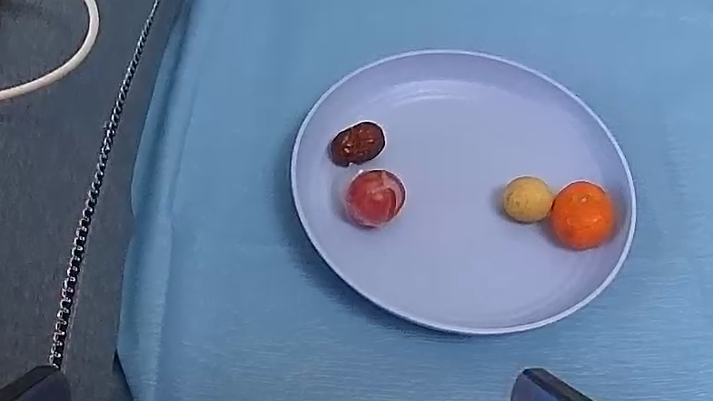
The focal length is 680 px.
What's the actual width across the red fruit at (377, 195)? Roughly is fine.
33 millimetres
What's the z-distance of the plate from the camera? Roughly is fine.
414 millimetres
